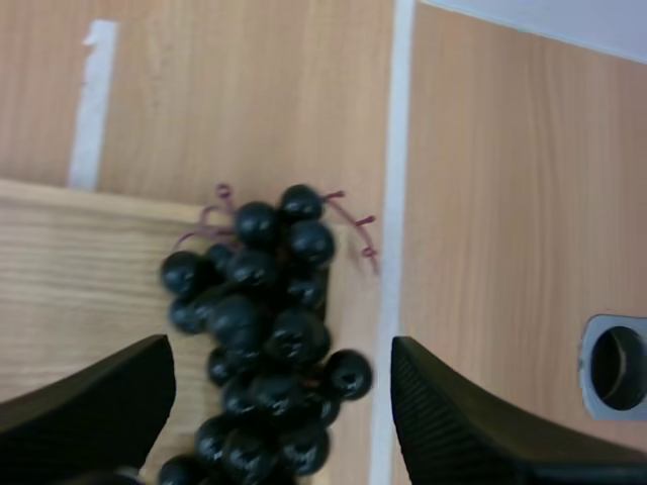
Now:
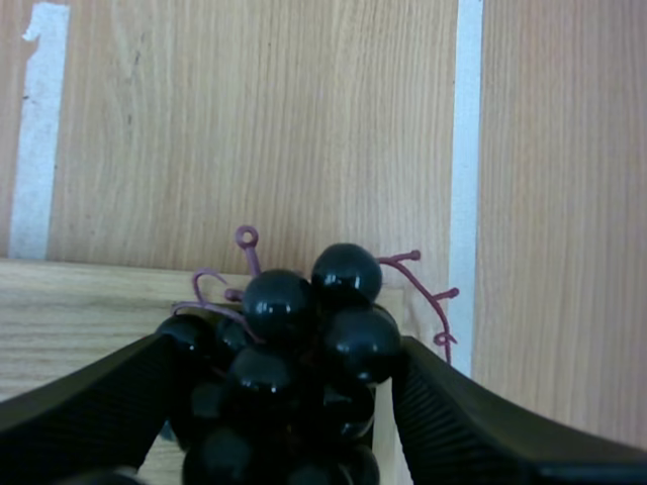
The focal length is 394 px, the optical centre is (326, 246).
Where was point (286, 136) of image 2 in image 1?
[268, 122]
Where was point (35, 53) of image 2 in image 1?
[92, 54]
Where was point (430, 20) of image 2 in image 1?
[372, 48]
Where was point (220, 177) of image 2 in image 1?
[221, 148]
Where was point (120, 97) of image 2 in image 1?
[151, 88]
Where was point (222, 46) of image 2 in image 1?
[225, 57]
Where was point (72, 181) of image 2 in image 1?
[114, 144]
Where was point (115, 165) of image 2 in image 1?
[146, 135]
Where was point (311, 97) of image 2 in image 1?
[287, 96]
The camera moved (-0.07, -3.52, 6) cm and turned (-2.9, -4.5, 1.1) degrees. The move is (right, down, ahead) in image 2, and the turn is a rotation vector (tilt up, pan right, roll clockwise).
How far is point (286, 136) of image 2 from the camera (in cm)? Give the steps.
Same point in image 1: (268, 122)
Lens distortion: small
Without the rotation = (268, 122) rotated by (2.9, 4.5, -1.1) degrees = (296, 102)
Shift in y = 102 - 136 = -34 px
Pixels from centre = 102 - 246 = -144 px
Depth = (focal length · move down - pixels from centre · move ahead) / shift = (394 · (-3.52) - (-144) · 6) / (-34) = (-1386.88 - (-864)) / (-34) = -522.88 / (-34) = 15.4 cm
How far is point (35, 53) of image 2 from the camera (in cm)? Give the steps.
Same point in image 1: (92, 54)
Lens distortion: small
Without the rotation = (92, 54) rotated by (2.9, 4.5, -1.1) degrees = (123, 42)
Shift in x = 123 - 35 = 88 px
Pixels from centre = 123 - 326 = -203 px
Depth = (focal length · move right - pixels from centre · move ahead) / shift = (394 · (-0.07) - (-203) · 6) / 88 = (-27.58 - (-1218)) / 88 = 1190.42 / 88 = 13.5 cm
